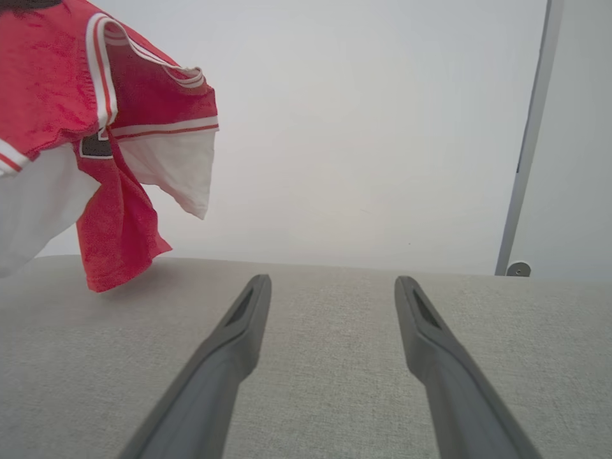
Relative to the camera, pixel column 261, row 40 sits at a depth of 0.519 meters.
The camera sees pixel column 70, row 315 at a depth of 0.375 meters.
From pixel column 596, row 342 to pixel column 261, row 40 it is 0.597 meters.
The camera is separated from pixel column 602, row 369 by 0.243 meters.
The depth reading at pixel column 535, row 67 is 0.453 meters.
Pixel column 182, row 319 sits 0.347 meters from the camera.
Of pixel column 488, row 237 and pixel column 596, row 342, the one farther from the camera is pixel column 488, row 237.
